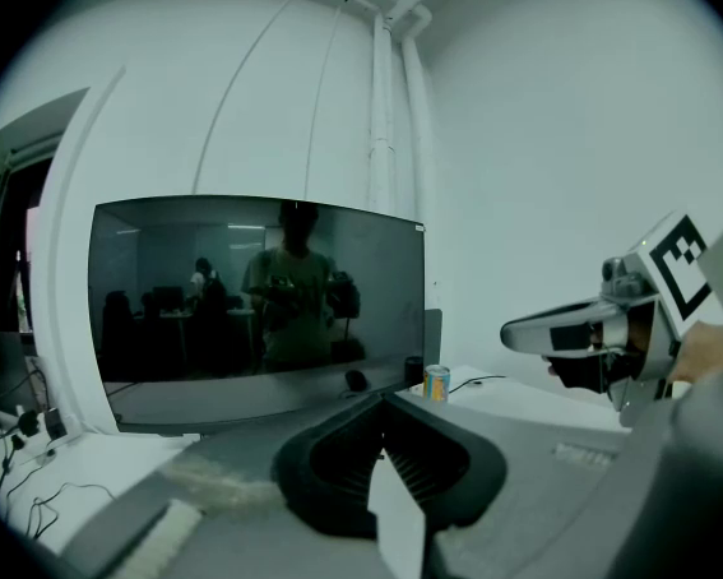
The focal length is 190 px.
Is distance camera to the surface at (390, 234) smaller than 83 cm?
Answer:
Yes
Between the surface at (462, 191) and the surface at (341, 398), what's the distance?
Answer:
88.8 cm
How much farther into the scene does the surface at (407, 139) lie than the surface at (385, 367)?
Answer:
30.4 cm
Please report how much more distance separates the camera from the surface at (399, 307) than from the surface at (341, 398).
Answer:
5.0 cm
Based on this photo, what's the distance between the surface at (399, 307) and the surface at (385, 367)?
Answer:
12.3 cm
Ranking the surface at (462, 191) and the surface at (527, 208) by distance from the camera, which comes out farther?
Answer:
The surface at (462, 191)
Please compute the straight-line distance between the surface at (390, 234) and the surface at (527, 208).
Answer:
56.4 cm
